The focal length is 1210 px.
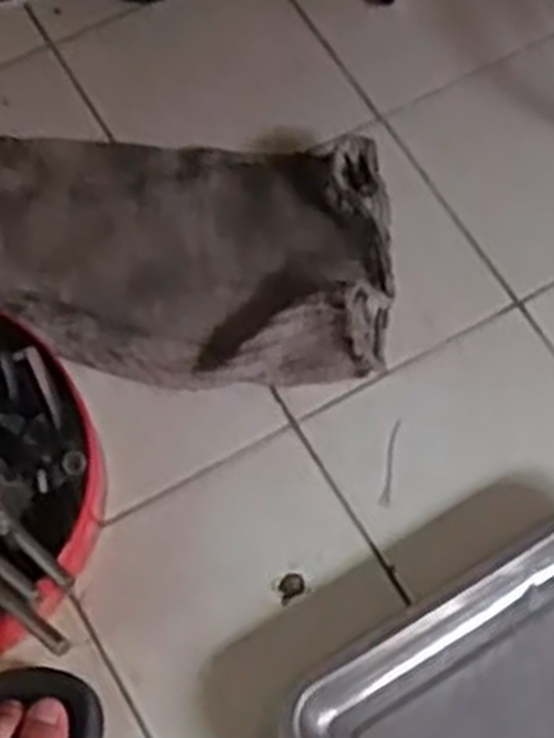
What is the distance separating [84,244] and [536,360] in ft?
1.17

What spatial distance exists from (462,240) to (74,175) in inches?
12.09

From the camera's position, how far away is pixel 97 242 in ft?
3.13

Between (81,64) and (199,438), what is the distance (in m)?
0.36

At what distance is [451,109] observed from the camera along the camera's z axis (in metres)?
1.01

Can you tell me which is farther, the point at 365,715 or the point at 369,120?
the point at 369,120

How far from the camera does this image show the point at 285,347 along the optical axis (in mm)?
881

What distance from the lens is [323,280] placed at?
3.031 ft

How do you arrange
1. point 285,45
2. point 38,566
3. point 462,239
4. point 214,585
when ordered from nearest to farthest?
point 38,566
point 214,585
point 462,239
point 285,45

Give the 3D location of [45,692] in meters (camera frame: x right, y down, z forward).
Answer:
(-0.149, 0.209, 0.772)

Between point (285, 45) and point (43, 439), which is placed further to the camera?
point (285, 45)

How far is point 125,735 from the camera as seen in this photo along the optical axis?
788 millimetres

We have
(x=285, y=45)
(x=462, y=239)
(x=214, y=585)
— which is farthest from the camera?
(x=285, y=45)

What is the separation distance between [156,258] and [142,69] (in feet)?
0.61

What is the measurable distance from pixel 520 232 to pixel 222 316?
0.24 m

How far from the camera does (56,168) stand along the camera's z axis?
97.3cm

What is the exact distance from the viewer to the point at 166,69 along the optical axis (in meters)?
1.03

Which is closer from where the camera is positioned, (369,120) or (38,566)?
(38,566)

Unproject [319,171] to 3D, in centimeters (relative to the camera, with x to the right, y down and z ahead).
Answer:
(3.4, -15.3, 96.2)

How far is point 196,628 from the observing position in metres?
0.82

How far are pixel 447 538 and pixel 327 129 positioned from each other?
34.8 centimetres

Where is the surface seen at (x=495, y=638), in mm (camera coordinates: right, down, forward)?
(148, 183, 806)

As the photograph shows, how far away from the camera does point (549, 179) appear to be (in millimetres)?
975
